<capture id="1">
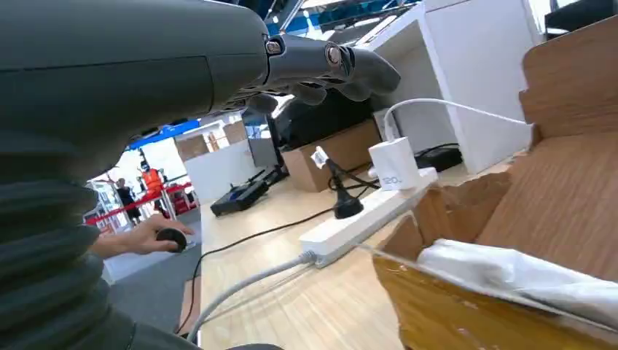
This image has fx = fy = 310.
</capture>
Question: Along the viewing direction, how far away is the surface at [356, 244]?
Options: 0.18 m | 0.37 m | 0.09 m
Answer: 0.37 m

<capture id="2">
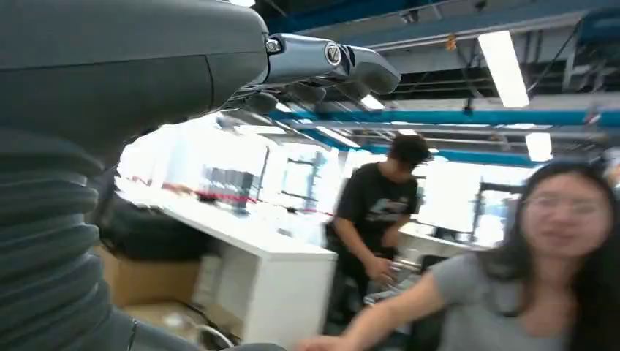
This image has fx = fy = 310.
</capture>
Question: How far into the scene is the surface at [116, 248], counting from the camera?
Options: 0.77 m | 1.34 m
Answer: 0.77 m

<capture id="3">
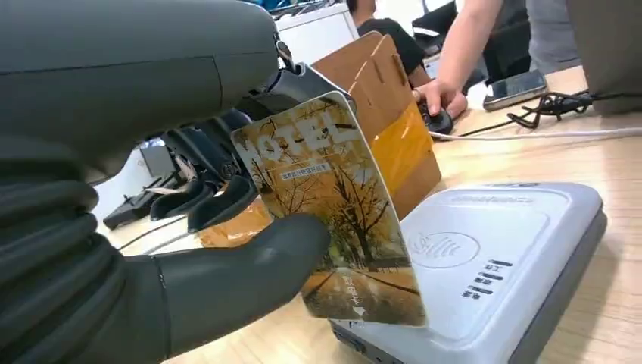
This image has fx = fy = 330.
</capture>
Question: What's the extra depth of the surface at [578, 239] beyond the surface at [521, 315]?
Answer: 0.03 m

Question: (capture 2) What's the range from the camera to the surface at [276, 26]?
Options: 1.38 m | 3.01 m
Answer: 3.01 m

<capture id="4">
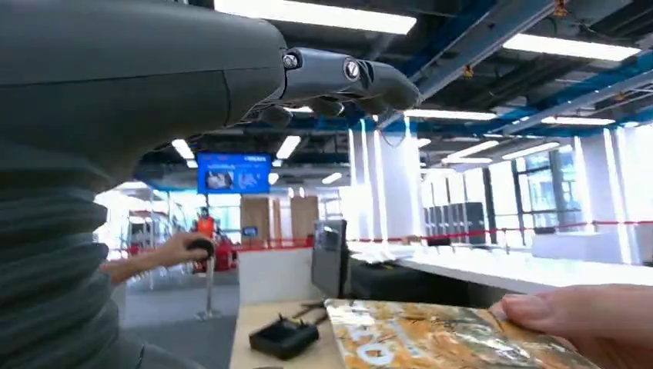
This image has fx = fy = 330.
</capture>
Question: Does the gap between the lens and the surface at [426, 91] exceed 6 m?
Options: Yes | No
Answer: No

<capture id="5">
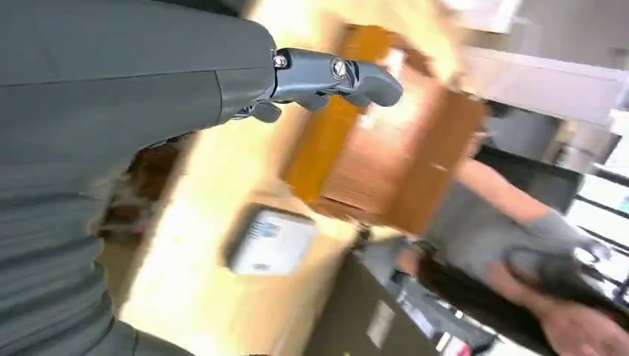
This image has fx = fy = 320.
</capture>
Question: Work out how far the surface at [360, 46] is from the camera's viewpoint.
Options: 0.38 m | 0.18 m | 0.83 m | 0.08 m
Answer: 0.38 m

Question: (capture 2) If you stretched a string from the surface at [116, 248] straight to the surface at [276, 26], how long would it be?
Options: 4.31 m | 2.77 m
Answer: 2.77 m

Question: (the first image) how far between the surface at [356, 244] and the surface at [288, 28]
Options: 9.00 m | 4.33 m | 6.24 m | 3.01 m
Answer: 4.33 m

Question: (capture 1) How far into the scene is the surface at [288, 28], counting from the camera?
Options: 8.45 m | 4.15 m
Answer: 4.15 m

